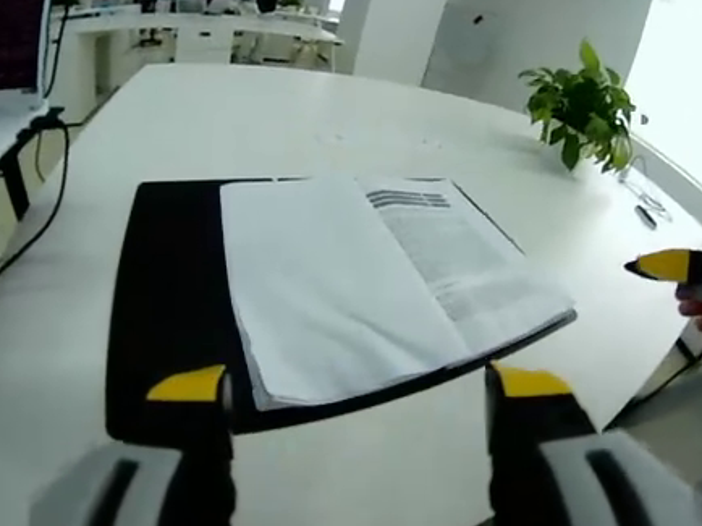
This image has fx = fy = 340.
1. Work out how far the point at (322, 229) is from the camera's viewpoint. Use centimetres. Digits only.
38.3
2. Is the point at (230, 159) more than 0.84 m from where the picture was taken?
no
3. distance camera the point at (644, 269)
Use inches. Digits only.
8.8
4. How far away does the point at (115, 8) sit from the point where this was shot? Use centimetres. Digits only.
298.4
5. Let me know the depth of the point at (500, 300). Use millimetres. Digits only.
344
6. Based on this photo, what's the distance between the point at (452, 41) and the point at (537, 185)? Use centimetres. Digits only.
329.4
